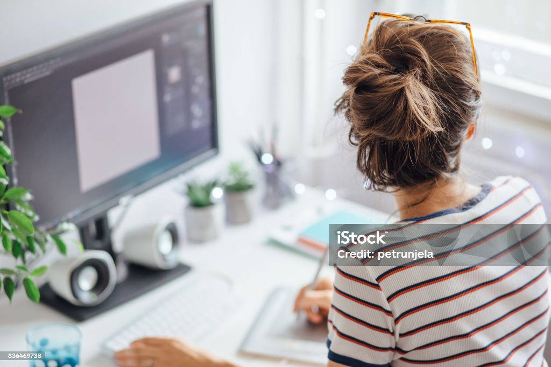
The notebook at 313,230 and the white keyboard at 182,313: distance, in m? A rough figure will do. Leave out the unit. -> 0.3
